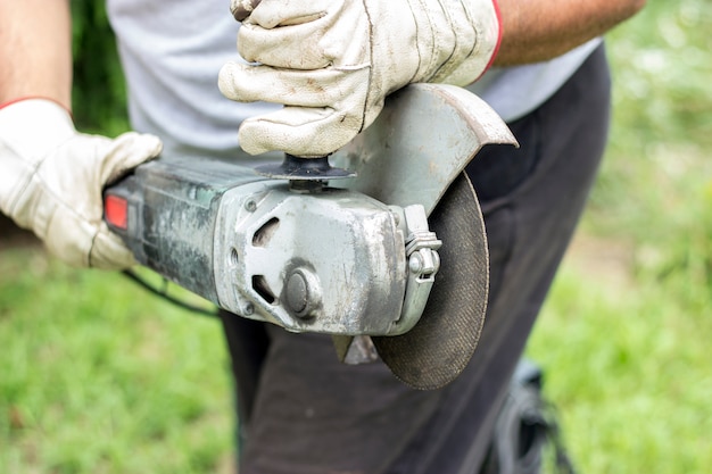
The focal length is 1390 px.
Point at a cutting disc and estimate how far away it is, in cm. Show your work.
Pixel: (447, 298)
Endpoints: (422, 389), (470, 182)
Span in pixels = √((470 − 422)² + (389 − 182)²) = 212 px
True span ≈ 16.5 cm
Depth = focal length × true span ÷ span in pixels = 1390 × 16.5 ÷ 212 = 108.2 cm
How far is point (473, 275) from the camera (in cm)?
106.8
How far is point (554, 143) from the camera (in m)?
1.405
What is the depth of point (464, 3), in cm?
110.5
